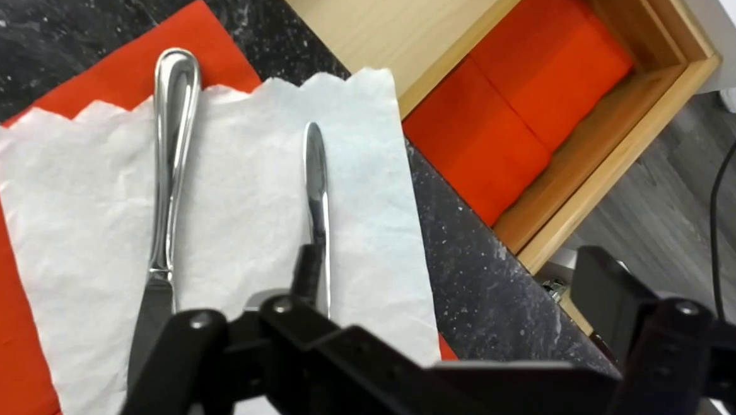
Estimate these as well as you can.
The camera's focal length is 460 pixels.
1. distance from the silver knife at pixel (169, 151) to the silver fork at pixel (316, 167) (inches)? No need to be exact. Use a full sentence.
The silver fork at pixel (316, 167) lies at a distance from the silver knife at pixel (169, 151) of about 3 in.
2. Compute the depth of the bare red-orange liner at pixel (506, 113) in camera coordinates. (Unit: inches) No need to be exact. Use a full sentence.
From where the picture was taken, the bare red-orange liner at pixel (506, 113) is about 17 in away.
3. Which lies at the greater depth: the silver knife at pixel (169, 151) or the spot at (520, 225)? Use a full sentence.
From the camera's viewpoint, the farther of the silver knife at pixel (169, 151) and the spot at (520, 225) is the spot at (520, 225).
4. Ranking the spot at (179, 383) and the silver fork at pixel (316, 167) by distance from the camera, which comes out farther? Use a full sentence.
Ranking the spot at (179, 383) and the silver fork at pixel (316, 167) by depth, the farther comes out as the silver fork at pixel (316, 167).
